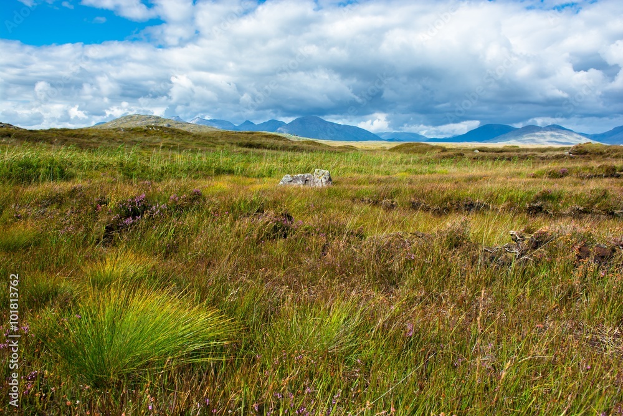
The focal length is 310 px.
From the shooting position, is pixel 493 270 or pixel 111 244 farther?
pixel 111 244

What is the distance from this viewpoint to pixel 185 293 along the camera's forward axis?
7.93 feet

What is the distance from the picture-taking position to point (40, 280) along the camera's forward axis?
2.31 metres

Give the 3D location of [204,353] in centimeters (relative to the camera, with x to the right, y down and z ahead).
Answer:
(-61, 83, 173)

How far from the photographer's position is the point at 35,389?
4.61 feet

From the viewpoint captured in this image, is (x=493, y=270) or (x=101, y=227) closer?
(x=493, y=270)

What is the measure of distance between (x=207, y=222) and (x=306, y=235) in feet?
4.93

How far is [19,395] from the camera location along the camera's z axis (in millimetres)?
1362

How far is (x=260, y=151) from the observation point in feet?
94.6

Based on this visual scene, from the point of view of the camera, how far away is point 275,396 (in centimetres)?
144

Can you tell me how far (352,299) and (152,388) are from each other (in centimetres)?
138

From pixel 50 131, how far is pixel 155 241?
1837 inches

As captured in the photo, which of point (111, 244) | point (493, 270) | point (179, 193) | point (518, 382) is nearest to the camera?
point (518, 382)

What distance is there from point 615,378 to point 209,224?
4.28 meters

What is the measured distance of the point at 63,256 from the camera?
121 inches

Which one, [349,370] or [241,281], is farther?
[241,281]

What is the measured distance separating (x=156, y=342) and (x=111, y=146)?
27.1 metres

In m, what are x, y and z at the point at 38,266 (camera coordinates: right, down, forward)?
(-2.45, 0.52, 2.75)

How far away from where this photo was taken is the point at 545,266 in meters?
3.31

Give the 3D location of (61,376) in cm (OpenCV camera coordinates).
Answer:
(-120, 81, 147)

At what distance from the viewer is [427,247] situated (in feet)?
11.8

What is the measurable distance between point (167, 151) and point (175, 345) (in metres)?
22.3

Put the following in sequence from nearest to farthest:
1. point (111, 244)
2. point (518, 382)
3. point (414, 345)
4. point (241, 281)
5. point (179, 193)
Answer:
point (518, 382)
point (414, 345)
point (241, 281)
point (111, 244)
point (179, 193)
